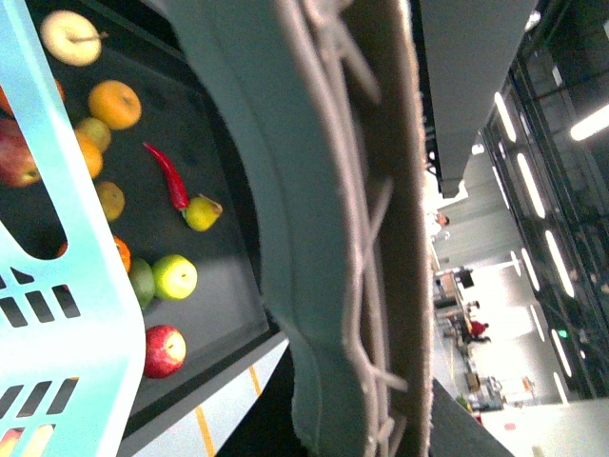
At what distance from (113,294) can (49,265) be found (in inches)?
1.52

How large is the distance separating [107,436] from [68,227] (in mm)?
111

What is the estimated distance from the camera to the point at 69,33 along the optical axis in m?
0.59

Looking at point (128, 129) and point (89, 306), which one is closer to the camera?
point (89, 306)

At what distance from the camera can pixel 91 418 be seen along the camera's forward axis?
195 mm

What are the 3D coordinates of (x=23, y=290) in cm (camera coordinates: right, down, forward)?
(-16.1, 3.4, 21.6)

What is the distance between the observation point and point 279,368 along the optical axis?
0.07 metres

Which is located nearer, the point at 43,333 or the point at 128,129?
the point at 43,333

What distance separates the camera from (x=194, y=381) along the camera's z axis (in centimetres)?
65.5

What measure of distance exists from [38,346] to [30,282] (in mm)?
41

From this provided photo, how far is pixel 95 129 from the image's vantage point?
60.0cm

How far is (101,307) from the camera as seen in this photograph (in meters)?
0.22

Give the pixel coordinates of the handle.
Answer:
(381, 239)

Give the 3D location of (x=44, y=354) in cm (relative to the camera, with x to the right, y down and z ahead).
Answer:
(-15.7, 7.4, 22.8)

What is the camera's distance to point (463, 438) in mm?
60

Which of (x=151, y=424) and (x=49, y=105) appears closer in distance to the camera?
(x=49, y=105)

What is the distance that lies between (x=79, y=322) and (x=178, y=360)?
400mm

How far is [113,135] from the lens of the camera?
68.3cm
